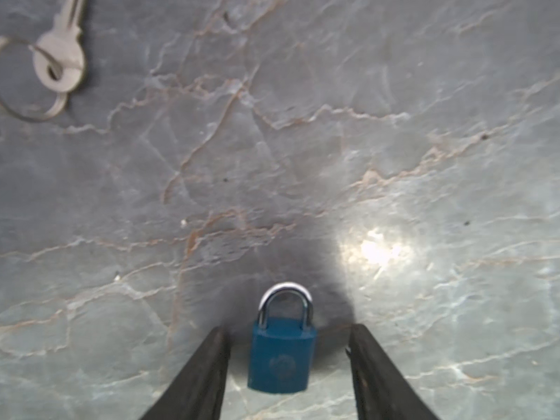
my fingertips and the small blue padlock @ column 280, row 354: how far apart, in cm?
0.6 centimetres away.
